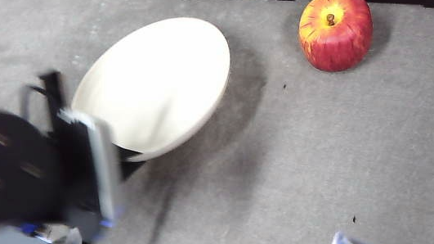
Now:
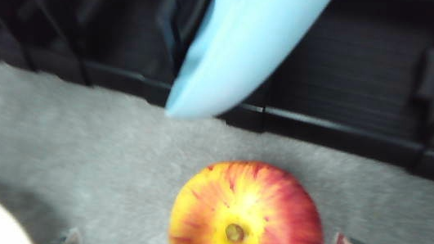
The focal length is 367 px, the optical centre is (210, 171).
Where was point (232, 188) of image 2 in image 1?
[328, 0]
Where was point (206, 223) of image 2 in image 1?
[317, 16]
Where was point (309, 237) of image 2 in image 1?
[363, 10]
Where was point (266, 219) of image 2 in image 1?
[344, 9]
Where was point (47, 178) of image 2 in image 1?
hidden
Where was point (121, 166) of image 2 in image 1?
[264, 31]
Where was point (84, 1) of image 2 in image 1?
out of view
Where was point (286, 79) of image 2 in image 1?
out of view
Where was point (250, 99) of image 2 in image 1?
out of view
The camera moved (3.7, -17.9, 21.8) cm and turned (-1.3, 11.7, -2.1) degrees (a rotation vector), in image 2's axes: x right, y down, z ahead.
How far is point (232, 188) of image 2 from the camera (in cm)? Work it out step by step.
Match in image 1: (328, 0)
Lens distortion: small
Without the rotation = (328, 0) rotated by (1.3, -11.7, 2.1) degrees = (256, 1)
Disparity in y = 1 − 188 = -187 px
Pixels from centre = 1 − 171 = -170 px
Depth = (focal length × move down − pixels from centre × move ahead) ÷ disparity = (367 × (-17.9) − (-170) × 21.8) ÷ (-187) = (-6569.3 − (-3706)) ÷ (-187) = -2863.3 ÷ (-187) = 15.3 cm
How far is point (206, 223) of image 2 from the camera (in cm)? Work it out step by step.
Match in image 1: (317, 16)
Lens distortion: small
Without the rotation = (317, 16) rotated by (1.3, -11.7, 2.1) degrees = (245, 15)
Disparity in y = 15 − 223 = -208 px
Pixels from centre = 15 − 171 = -156 px
Depth = (focal length × move down − pixels from centre × move ahead) ÷ disparity = (367 × (-17.9) − (-156) × 21.8) ÷ (-208) = (-6569.3 − (-3400.8)) ÷ (-208) = -3168.5 ÷ (-208) = 15.2 cm
